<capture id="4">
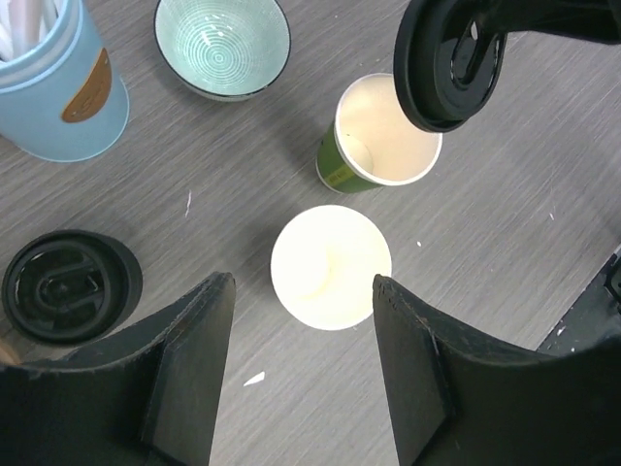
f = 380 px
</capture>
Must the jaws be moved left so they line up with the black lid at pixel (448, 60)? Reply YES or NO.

NO

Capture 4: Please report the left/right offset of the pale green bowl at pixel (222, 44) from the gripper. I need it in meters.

left 0.078

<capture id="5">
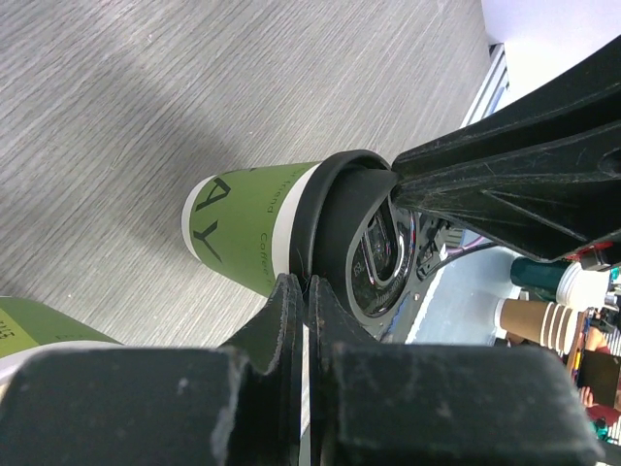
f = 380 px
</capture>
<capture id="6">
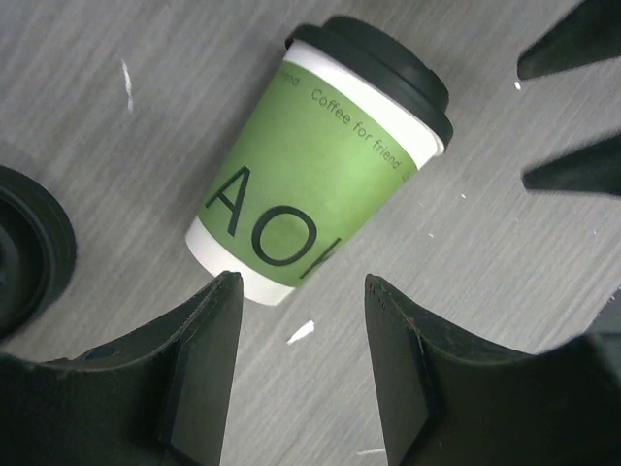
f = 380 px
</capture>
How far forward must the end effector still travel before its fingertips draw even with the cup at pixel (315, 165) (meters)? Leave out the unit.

0.038

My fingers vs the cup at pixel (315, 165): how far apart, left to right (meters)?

right 0.005

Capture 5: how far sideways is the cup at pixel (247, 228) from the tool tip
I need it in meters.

left 0.025

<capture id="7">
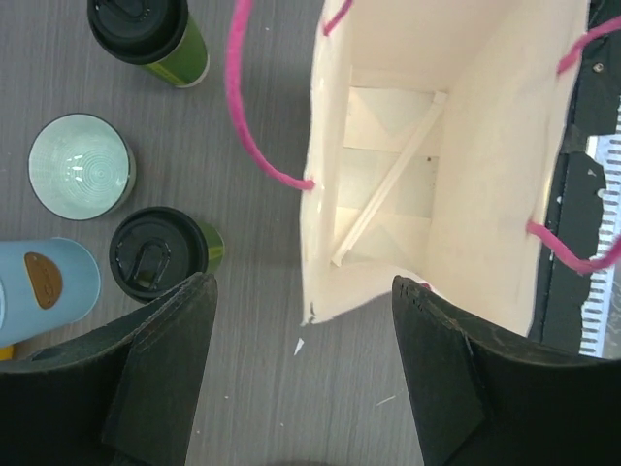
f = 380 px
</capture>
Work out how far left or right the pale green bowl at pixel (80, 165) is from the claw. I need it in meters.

left 0.256

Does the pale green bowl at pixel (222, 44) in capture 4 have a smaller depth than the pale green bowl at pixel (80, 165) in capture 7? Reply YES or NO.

YES

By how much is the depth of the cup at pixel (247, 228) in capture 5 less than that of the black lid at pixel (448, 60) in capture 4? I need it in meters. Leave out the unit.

0.047

